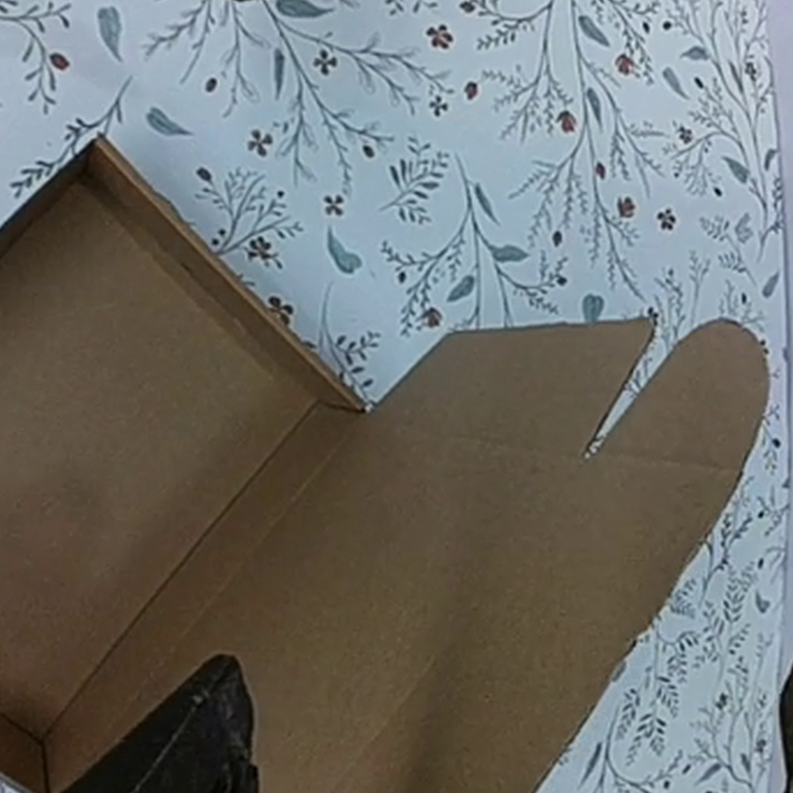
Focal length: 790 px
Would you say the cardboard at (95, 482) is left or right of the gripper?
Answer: left
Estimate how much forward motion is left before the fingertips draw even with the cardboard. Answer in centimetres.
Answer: 21.9
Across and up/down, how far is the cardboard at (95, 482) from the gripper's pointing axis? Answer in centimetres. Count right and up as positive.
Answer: -20.7, -14.8
